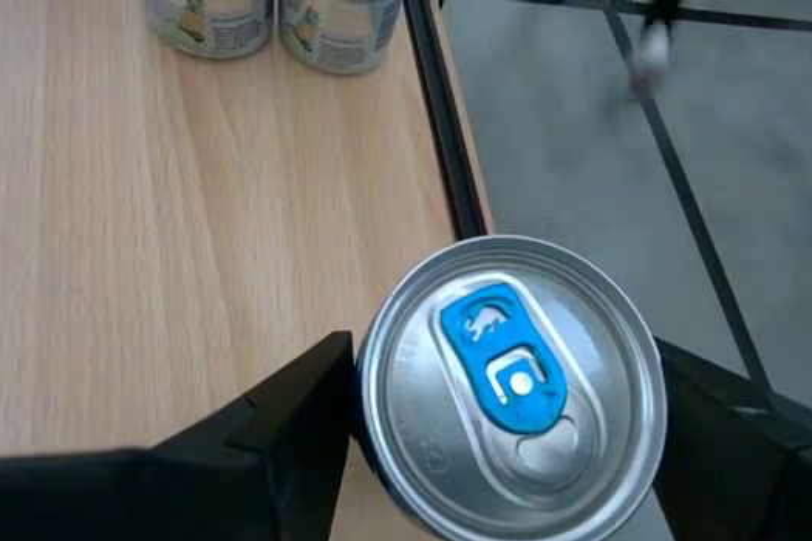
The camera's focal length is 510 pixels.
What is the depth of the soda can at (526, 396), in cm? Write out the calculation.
Physical size ≈ 5.2 cm
Edge pixels: (358, 396), (664, 396)
Size in pixels = 664 - 358 = 306 px
Depth = focal length · physical size / size in pixels = 510 · 5.2 / 306 = 8.7 cm
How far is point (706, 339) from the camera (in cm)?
152.3
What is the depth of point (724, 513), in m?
0.073
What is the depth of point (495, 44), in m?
1.699
